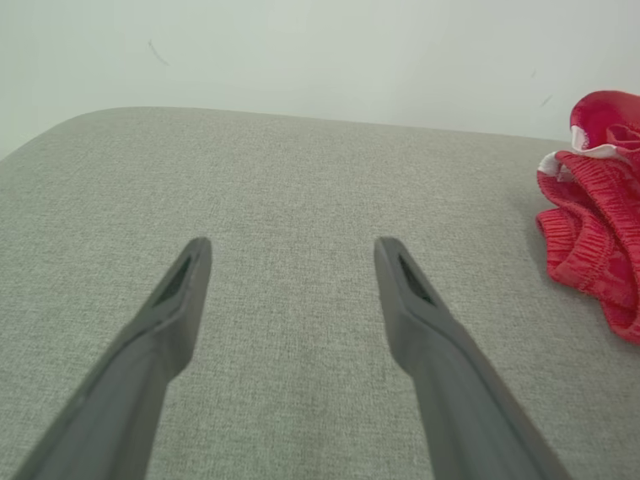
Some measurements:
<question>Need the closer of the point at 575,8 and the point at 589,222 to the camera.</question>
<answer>It looks like the point at 589,222 is nearer.</answer>
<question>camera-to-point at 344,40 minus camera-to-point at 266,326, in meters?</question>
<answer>The point at 344,40 is 0.318 m farther back.</answer>
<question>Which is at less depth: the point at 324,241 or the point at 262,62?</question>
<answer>The point at 324,241, it seems.</answer>
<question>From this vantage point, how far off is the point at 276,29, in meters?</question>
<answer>About 0.506 m.</answer>
